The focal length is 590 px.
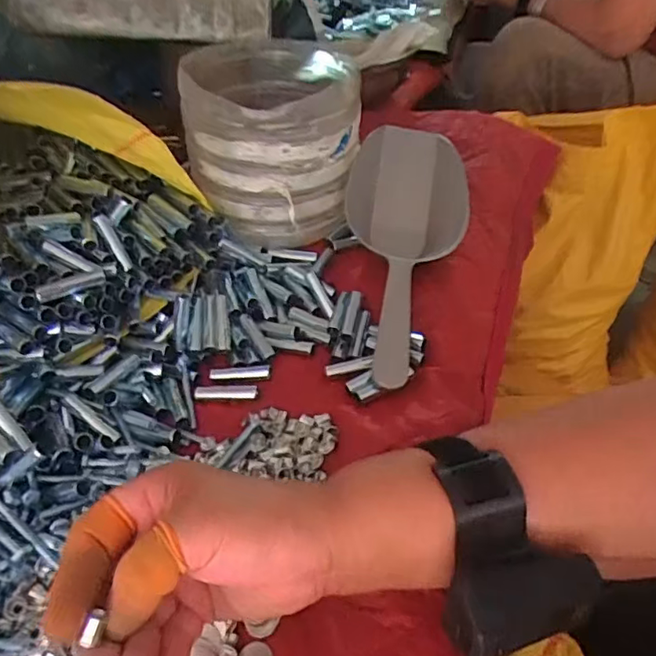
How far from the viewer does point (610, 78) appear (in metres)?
0.931

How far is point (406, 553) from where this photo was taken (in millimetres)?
272

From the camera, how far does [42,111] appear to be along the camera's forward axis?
46.8cm

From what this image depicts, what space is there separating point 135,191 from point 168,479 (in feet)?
0.974

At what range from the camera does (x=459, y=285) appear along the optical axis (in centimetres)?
50.2

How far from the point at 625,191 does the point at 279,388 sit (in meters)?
0.577

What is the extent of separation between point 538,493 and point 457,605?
6.8 cm

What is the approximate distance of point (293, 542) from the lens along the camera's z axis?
25.4cm

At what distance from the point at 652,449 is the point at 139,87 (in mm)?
699

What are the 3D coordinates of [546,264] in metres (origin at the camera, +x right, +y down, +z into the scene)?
(0.297, -0.087, 0.795)

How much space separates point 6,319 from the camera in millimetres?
403

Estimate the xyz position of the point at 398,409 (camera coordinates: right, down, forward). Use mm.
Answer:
(49, 57, 411)

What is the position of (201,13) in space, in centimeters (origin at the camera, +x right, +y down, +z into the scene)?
(-12.7, -31.5, 58.8)

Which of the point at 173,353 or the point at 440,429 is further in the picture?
the point at 173,353

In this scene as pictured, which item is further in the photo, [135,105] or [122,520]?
[135,105]

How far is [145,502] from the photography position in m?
0.262

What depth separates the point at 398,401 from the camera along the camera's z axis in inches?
16.38

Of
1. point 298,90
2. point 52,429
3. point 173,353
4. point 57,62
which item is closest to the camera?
point 52,429

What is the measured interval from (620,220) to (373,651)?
2.238ft

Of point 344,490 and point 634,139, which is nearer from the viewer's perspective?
point 344,490

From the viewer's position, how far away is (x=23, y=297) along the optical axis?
15.54 inches

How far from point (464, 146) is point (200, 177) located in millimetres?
330

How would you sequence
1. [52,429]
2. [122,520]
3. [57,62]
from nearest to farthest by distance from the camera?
[122,520], [52,429], [57,62]
